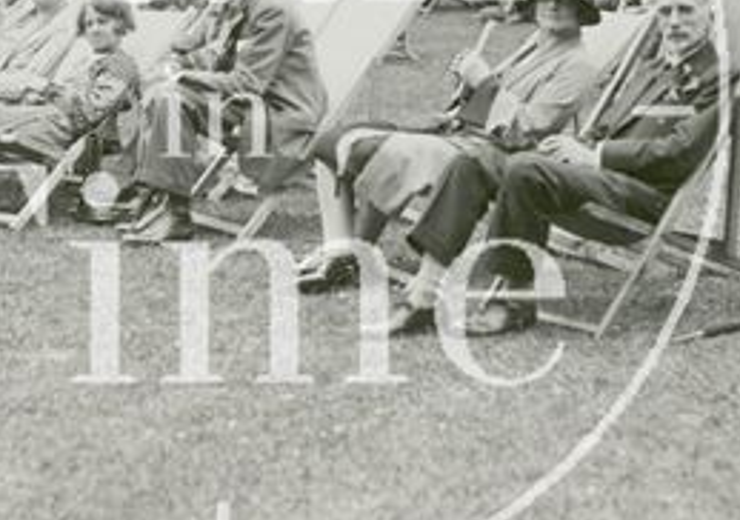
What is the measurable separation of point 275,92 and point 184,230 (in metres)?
0.65

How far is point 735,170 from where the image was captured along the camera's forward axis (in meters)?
7.94

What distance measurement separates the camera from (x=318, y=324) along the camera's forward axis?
7.51 meters

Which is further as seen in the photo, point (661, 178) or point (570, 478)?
point (661, 178)

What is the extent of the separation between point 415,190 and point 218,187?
2.42m

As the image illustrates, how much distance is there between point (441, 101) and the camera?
13686 millimetres

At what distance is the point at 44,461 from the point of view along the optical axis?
19.0ft

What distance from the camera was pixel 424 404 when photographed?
6518mm

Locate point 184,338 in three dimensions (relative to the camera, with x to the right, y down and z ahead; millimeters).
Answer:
(-586, 248, 7288)

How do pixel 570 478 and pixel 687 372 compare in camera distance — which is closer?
pixel 570 478

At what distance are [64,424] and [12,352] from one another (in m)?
0.87

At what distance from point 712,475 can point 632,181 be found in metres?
1.74

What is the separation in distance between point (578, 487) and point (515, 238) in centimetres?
170

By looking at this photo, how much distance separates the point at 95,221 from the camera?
371 inches

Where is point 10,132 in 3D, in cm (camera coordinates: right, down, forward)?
(-147, -52, 933)

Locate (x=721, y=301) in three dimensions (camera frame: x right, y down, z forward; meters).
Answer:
(1.19, 0.14, 7.99)

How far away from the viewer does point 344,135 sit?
793 cm

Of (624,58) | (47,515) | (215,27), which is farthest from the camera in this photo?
(215,27)

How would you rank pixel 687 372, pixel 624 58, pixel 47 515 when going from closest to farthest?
pixel 47 515 < pixel 687 372 < pixel 624 58

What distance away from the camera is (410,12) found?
9.46 meters

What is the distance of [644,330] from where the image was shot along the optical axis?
750 cm

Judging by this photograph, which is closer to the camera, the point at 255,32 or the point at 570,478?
the point at 570,478

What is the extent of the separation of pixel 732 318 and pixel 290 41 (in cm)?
228
